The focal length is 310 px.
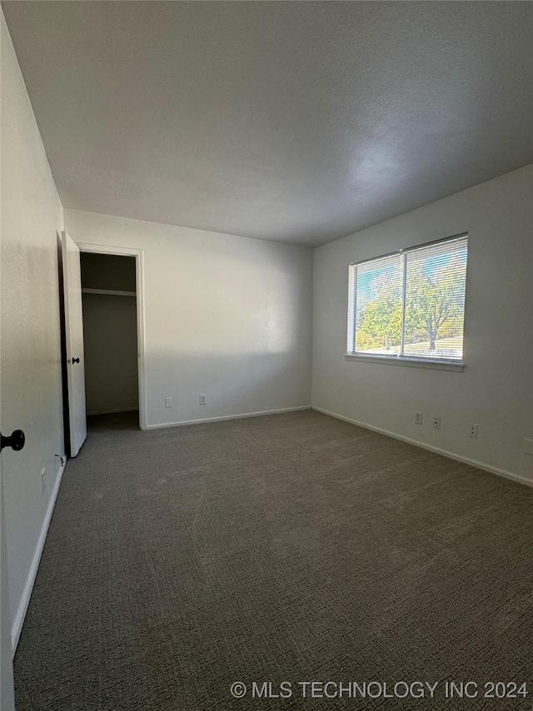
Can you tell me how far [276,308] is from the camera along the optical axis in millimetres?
4699

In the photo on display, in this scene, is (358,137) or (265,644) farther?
(358,137)

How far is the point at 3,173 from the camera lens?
127cm

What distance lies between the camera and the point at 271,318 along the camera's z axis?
4.66 meters

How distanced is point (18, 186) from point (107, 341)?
3.65 meters

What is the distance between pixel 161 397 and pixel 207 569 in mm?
2625

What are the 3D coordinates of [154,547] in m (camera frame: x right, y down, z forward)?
(-0.63, 1.08, 1.77)

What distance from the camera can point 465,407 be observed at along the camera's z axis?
297 cm

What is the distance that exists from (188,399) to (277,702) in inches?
131

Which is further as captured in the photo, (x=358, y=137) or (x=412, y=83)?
(x=358, y=137)

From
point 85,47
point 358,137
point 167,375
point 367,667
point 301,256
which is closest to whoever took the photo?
point 367,667

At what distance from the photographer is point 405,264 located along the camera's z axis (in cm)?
352

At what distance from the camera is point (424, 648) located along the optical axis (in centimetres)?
120

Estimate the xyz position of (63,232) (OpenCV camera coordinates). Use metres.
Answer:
(-1.86, -1.12, 2.87)

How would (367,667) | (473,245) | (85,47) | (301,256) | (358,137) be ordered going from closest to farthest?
(367,667)
(85,47)
(358,137)
(473,245)
(301,256)

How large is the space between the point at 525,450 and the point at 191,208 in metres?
3.82

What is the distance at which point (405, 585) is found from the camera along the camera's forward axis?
151 cm

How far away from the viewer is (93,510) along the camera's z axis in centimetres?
212

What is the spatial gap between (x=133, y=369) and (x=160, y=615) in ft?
13.7

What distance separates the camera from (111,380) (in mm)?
4898

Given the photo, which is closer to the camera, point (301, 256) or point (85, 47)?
point (85, 47)

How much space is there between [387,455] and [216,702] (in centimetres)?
248

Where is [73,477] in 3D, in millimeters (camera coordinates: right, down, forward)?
(-1599, 1012, 2602)
